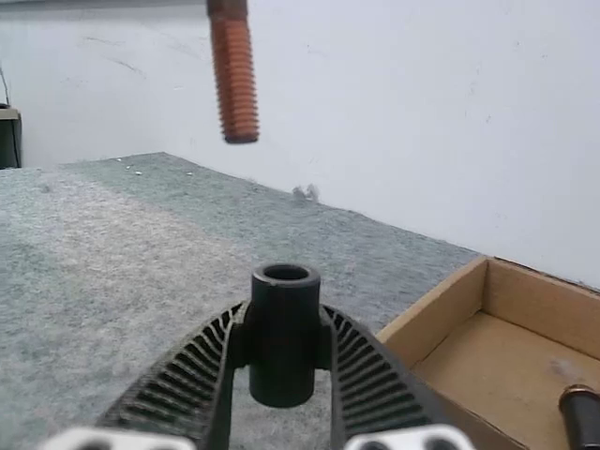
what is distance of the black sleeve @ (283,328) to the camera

Roughly 11.2cm from the viewpoint.

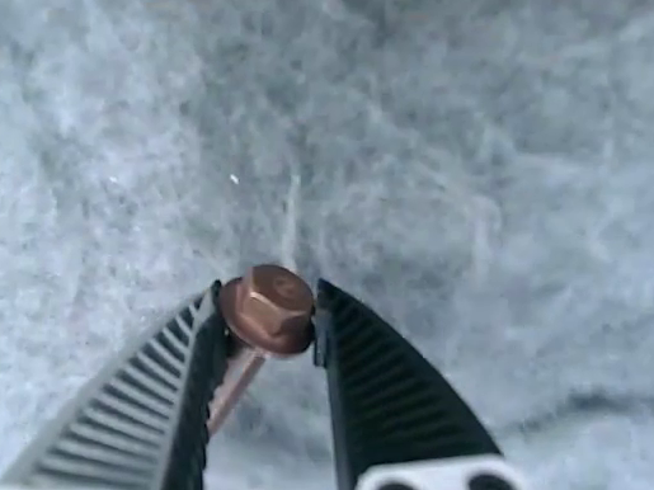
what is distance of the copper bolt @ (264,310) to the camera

Roughly 11.2cm from the viewpoint.

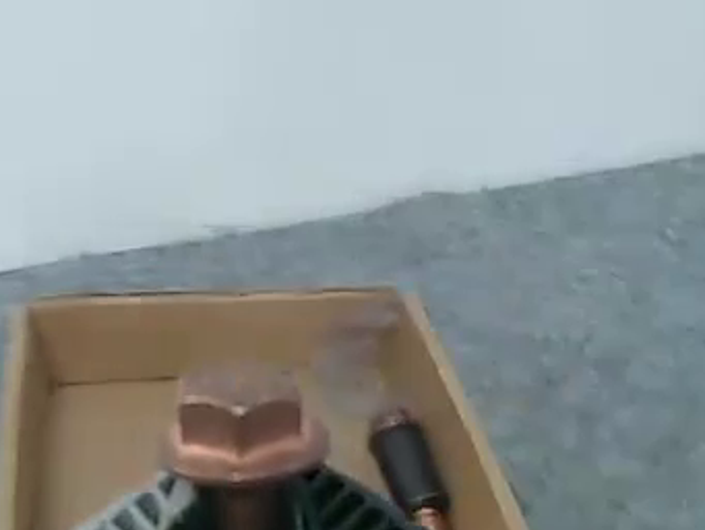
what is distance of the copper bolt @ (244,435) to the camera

Roughly 10.9cm from the viewpoint.

